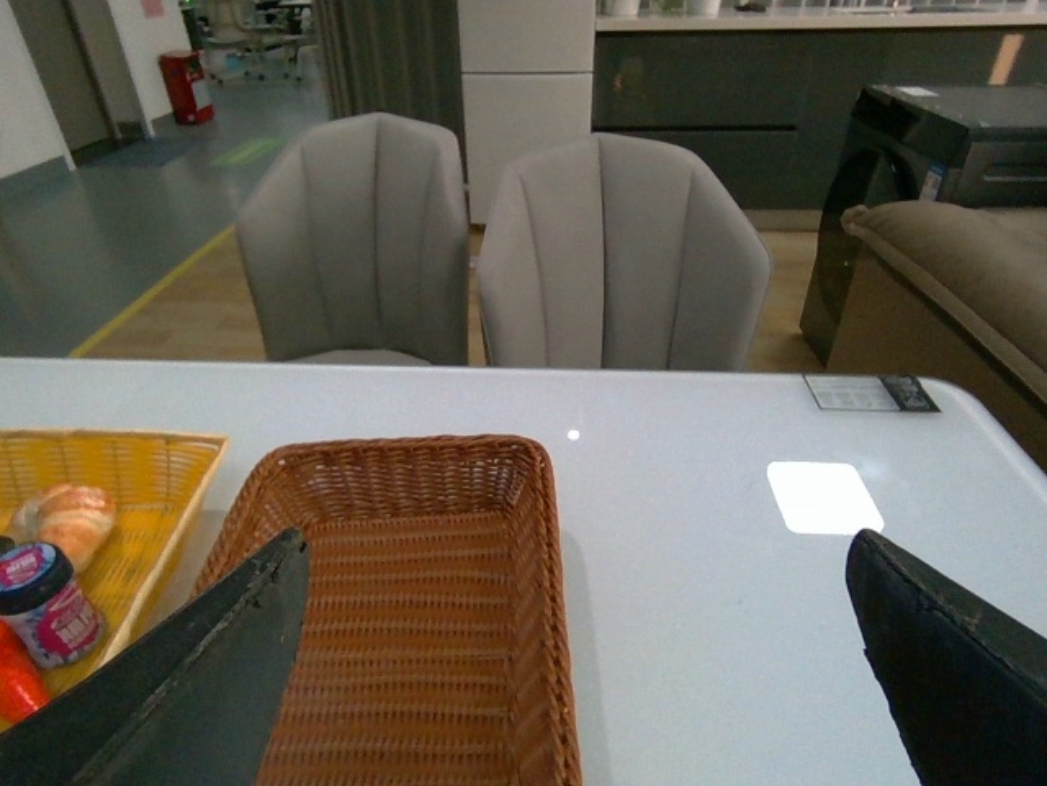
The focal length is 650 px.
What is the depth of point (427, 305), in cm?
125.0
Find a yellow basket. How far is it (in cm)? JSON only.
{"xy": [157, 474], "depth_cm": 59.1}
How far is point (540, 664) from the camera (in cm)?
40.5
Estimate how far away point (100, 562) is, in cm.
53.5
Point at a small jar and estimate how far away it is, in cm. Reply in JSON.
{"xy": [44, 606], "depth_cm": 42.8}
